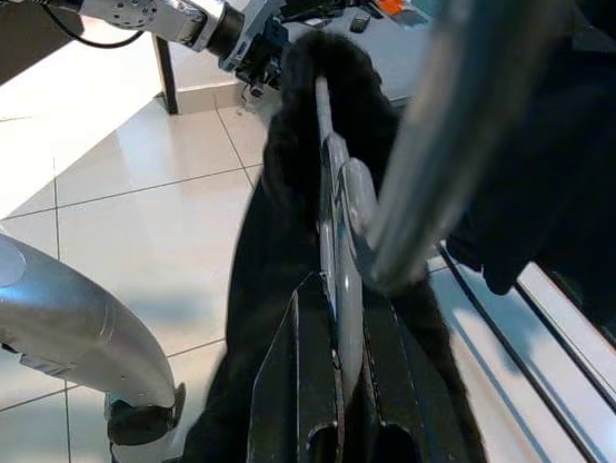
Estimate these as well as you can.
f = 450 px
Is it the case that the spot at pixel (x=407, y=368) lies farther from the camera than the spot at pixel (x=55, y=202)?
(A) No (B) Yes
=> A
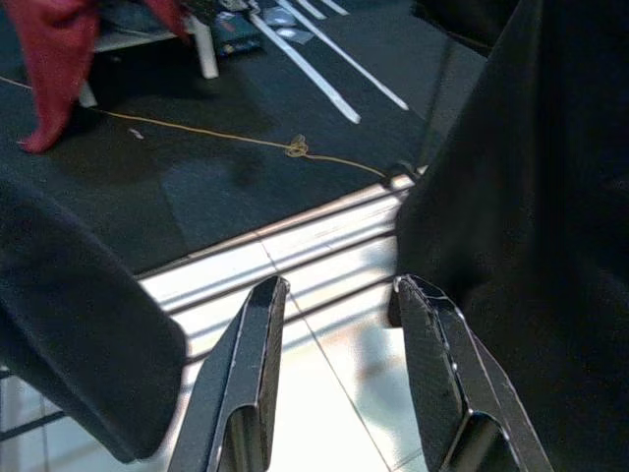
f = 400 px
Is it the case that the spot at pixel (x=384, y=387) lies farther from the camera than the spot at pixel (x=426, y=298)?
(A) No (B) Yes
=> B
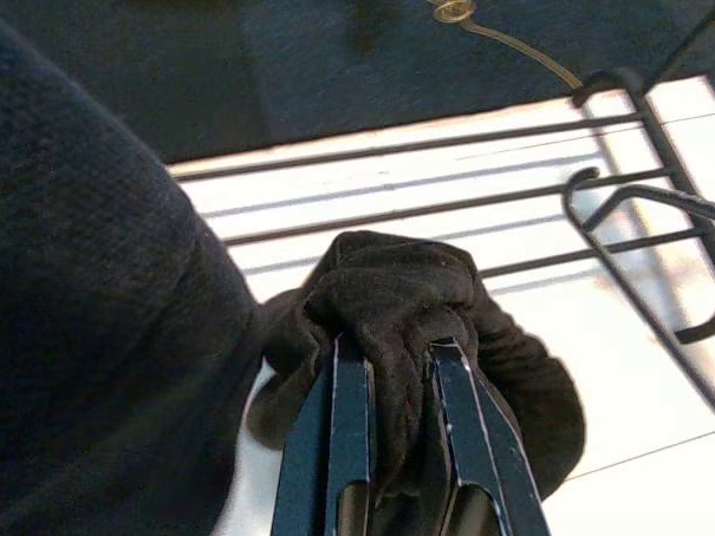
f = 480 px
Is it the case that the spot at pixel (x=444, y=378) lies farther from the camera than the spot at pixel (x=591, y=119)?
(A) No (B) Yes
=> A
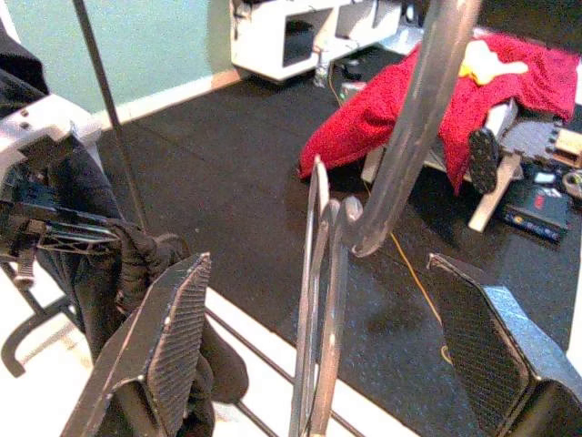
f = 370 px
Is it the case that the spot at pixel (x=556, y=98) lies farther from the camera than the spot at pixel (x=476, y=314)?
(A) No (B) Yes
=> B
